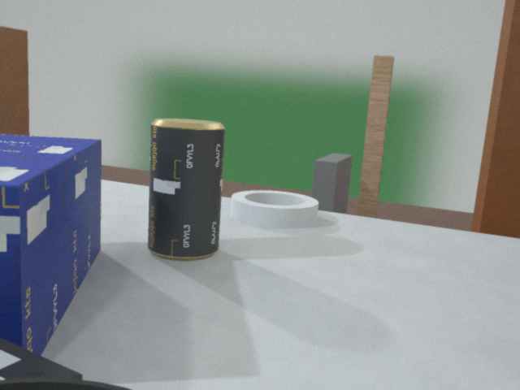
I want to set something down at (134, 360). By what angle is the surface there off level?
0°
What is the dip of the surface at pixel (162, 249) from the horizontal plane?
90°
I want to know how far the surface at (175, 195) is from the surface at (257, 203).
0.18 meters
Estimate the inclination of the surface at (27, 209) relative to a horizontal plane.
90°
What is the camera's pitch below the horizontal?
11°
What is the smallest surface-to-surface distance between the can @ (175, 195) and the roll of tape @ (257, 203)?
0.10 meters
